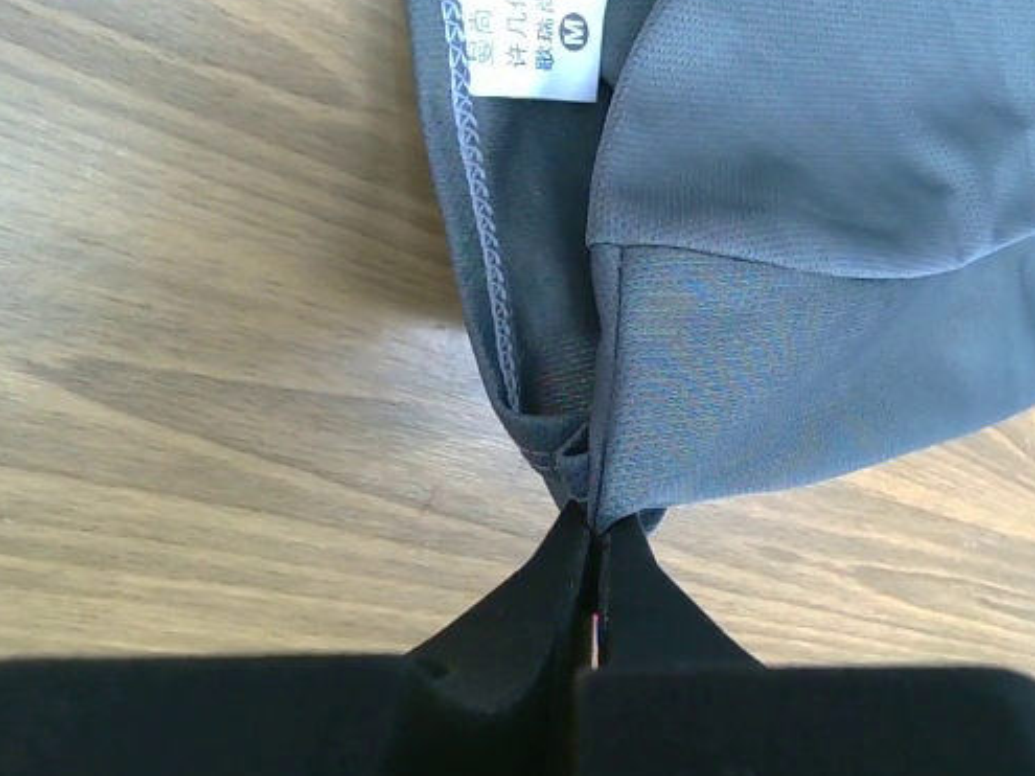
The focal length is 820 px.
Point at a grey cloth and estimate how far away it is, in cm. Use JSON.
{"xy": [914, 172], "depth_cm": 20.0}
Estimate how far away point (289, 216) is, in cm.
16.4
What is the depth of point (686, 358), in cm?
16.4
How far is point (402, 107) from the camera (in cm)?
16.3
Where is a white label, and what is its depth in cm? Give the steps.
Pixel: (534, 17)
Edge pixels: (464, 26), (600, 34)
Size in pixels = sqrt((600 - 464)^2 + (34 - 26)^2) = 136 px
Physical size ≈ 2.7 cm
Distance = focal length * physical size / size in pixels = 820 * 2.7 / 136 = 16.3 cm
